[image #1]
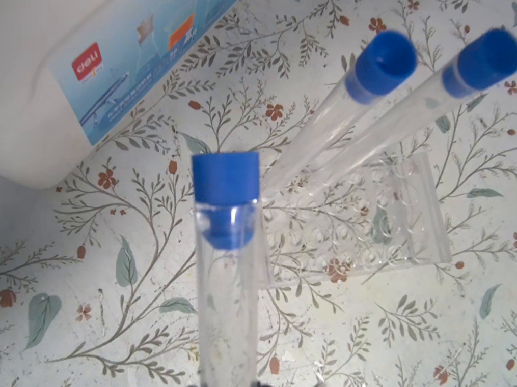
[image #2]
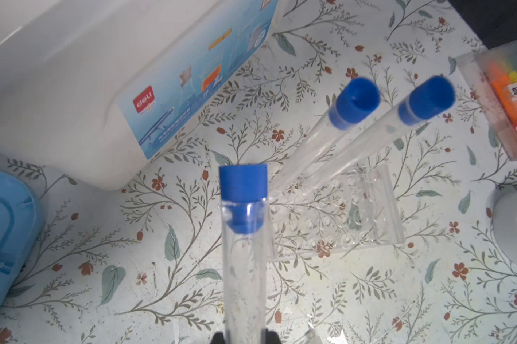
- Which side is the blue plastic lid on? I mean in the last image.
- Right
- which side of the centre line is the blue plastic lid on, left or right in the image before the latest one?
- Right
